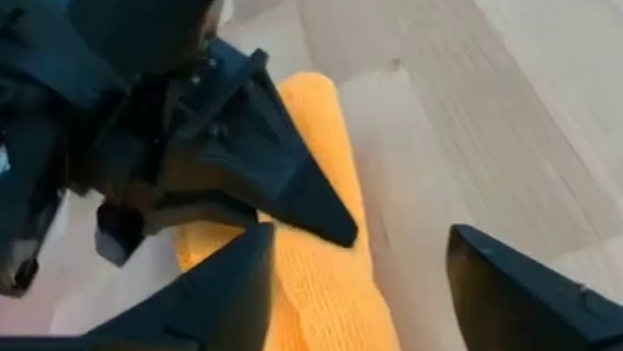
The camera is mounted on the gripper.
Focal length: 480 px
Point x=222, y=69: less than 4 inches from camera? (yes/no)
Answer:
No
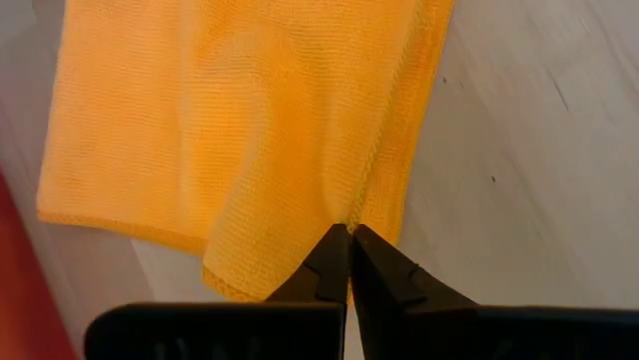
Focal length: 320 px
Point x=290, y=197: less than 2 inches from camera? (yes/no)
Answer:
No
